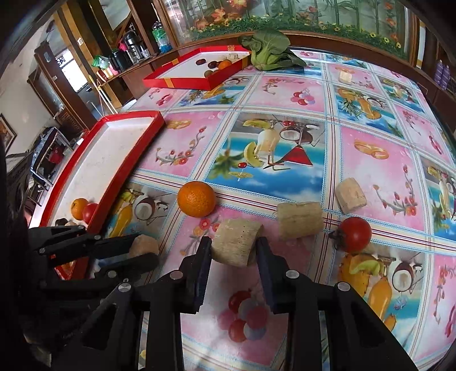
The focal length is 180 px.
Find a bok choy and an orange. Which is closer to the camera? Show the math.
Bok choy: at (267, 51), depth ≈ 27.0 cm
Orange: at (197, 199), depth ≈ 14.5 cm
Compare the depths: 14.5 < 27.0
Answer: orange
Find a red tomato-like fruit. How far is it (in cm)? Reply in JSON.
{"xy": [354, 234], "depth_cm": 10.5}
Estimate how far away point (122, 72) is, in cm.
105.2
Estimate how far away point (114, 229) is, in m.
0.18
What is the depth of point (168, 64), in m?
0.41
